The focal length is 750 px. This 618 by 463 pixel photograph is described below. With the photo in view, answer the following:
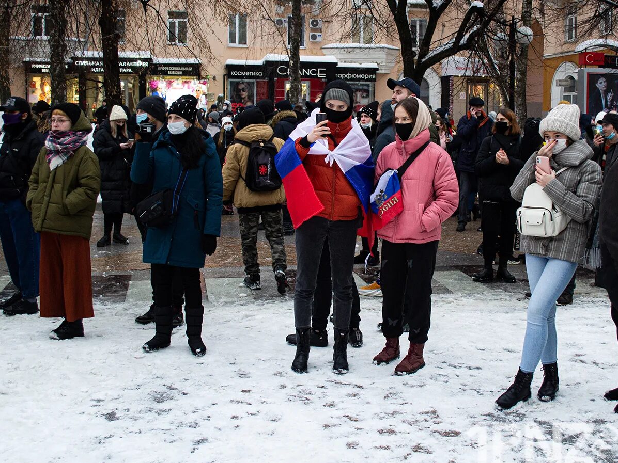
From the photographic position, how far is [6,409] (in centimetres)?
478

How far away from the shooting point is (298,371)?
5504mm

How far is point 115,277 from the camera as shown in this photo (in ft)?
29.4

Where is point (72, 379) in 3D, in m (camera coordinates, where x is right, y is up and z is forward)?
(-1.69, -1.06, 5.34)

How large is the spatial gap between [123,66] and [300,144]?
89.8ft

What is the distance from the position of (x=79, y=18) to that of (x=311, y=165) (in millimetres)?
13683

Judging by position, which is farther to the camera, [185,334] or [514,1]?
[514,1]

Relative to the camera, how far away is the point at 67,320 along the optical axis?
20.8ft

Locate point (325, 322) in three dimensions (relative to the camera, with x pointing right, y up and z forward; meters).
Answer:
(0.14, -0.75, 6.17)

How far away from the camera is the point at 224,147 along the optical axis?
48.3ft

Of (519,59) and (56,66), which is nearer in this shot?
(56,66)

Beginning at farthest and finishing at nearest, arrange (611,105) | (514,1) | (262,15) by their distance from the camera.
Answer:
1. (514,1)
2. (262,15)
3. (611,105)

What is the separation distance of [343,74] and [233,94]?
16.8 ft

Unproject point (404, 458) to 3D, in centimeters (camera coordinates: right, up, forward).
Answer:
(52, -123, 407)

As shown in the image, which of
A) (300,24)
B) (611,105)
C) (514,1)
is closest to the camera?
(611,105)

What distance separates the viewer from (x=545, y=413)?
15.6 feet

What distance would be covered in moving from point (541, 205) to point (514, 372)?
1384mm

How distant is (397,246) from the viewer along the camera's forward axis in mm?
5542

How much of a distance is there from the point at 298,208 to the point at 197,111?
56.7 inches

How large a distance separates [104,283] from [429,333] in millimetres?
3997

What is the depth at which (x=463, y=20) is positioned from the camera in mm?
15921

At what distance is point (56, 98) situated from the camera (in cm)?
1736

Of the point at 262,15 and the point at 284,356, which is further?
the point at 262,15
